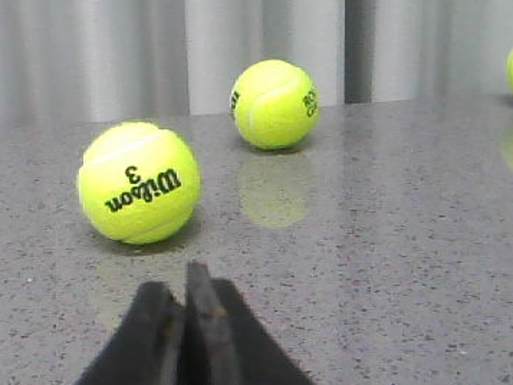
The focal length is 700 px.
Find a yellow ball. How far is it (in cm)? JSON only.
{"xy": [138, 180], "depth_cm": 36.8}
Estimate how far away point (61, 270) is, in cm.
37.4
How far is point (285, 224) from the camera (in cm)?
41.4
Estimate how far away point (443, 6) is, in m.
0.679
